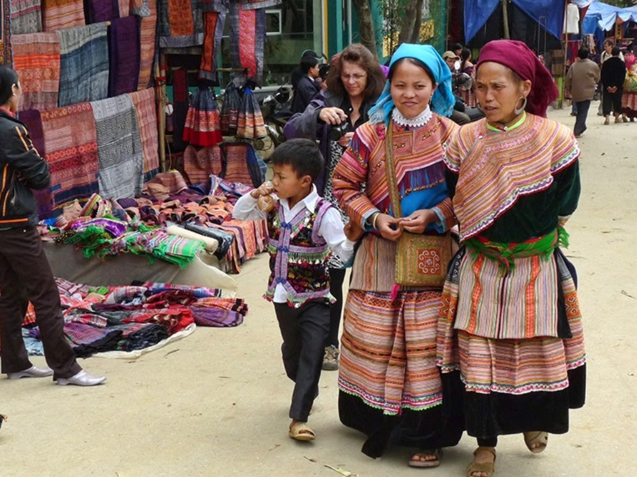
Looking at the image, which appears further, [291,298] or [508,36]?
[508,36]

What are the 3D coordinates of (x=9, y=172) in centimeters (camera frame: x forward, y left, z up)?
(468, 155, 33)

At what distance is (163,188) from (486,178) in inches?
229

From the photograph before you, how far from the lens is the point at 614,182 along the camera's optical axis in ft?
39.4

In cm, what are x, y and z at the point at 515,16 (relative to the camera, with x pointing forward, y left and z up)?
(2194, -456, 515)

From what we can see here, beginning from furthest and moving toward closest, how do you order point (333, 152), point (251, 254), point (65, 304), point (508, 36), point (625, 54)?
1. point (625, 54)
2. point (508, 36)
3. point (251, 254)
4. point (65, 304)
5. point (333, 152)

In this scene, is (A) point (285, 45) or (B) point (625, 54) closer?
(A) point (285, 45)

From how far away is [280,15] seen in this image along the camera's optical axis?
15.1 m

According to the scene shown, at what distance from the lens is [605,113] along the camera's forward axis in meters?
20.1

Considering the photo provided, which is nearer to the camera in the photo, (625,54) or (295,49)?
(295,49)

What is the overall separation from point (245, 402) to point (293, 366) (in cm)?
54

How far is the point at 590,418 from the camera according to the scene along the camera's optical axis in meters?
4.33

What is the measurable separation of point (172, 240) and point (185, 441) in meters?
3.02

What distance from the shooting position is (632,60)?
23295 mm

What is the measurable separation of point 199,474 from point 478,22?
1800 cm

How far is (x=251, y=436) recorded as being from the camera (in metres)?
4.14

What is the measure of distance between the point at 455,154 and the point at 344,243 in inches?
25.9

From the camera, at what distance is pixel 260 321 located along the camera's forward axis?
242 inches

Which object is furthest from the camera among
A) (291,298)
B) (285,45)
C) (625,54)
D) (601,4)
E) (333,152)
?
(601,4)

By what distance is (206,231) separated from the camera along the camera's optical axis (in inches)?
290

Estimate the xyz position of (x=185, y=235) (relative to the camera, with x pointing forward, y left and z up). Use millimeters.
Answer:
(7170, 1015, 21)

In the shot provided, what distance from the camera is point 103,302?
6478 mm

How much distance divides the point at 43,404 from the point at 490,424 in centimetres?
225
